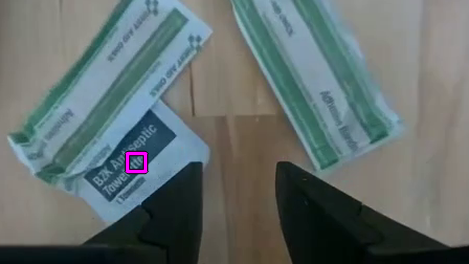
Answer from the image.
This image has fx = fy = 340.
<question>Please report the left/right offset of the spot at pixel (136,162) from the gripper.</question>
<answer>Left by 1.5 inches.</answer>
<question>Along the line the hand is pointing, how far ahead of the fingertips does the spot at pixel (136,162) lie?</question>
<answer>Around 0.7 inches.</answer>
